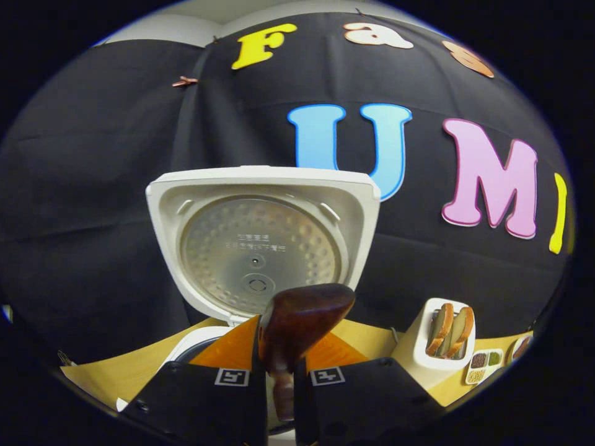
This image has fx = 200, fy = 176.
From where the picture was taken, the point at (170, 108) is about 23.4 inches away.
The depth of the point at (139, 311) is 23.8 inches.
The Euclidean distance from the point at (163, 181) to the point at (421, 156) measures 19.6 inches.
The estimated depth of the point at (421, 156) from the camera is 14.9 inches.
